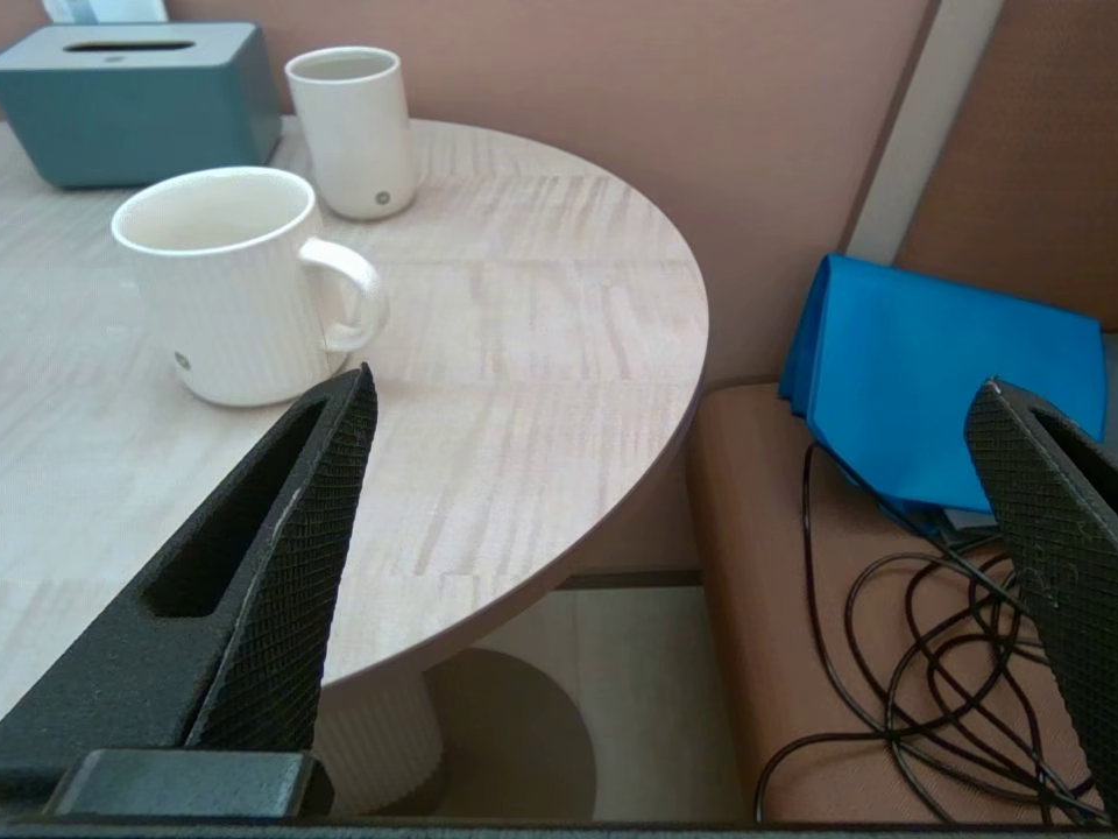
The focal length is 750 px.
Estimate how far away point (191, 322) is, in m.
0.36
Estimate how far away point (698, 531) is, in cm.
81.0
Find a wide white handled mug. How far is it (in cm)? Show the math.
Position in the image: (227, 280)
Opposite edges: (157, 329), (317, 236)
Span in the image = sqrt((317 - 157)^2 + (329 - 236)^2) = 185 px
Physical span: about 9.0 cm
Distance = focal length * physical span / span in the image = 750 * 9.0 / 185 = 36.5 cm
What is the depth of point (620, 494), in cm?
34.2
